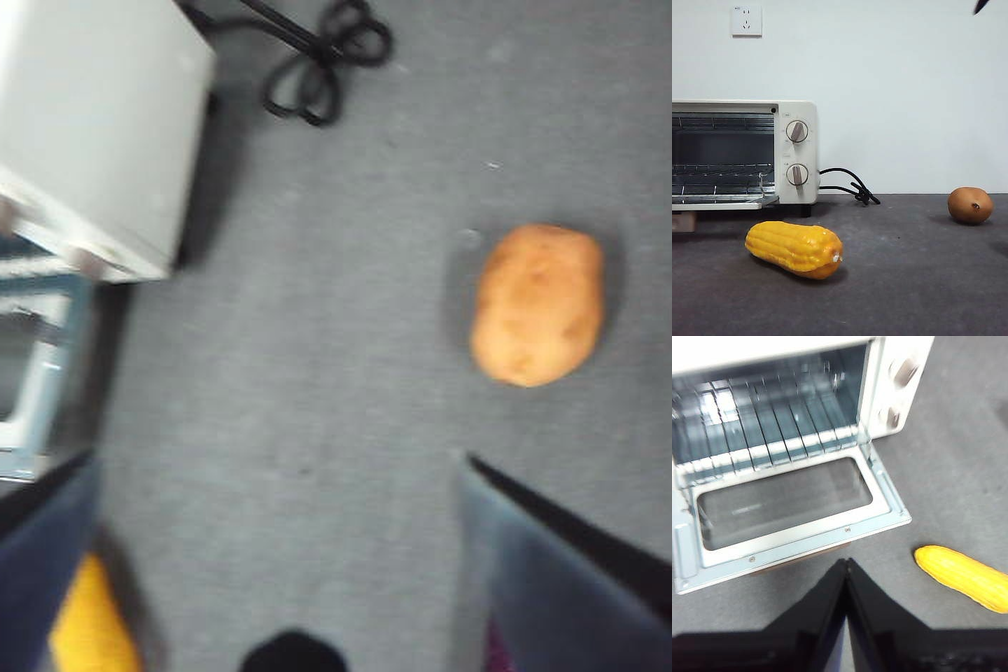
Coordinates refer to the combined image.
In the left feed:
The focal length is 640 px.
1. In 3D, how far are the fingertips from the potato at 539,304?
~9.6 in
